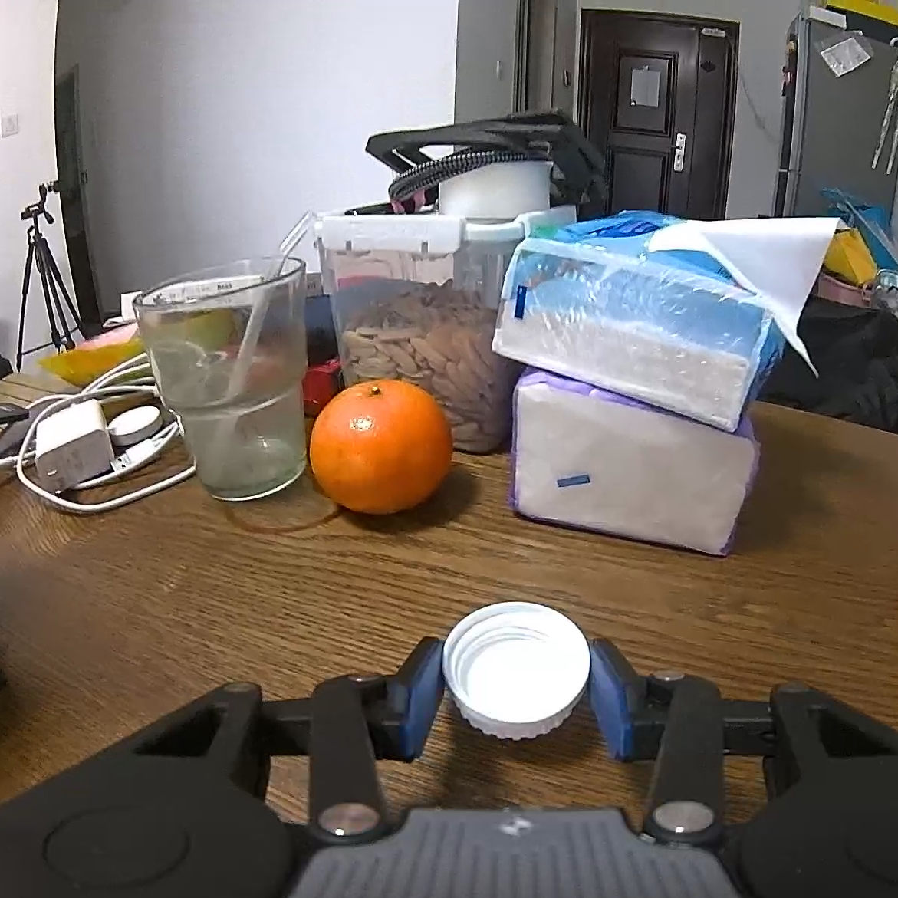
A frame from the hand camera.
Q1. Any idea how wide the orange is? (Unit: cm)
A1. 6.4cm

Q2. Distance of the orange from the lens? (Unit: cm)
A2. 23.7cm

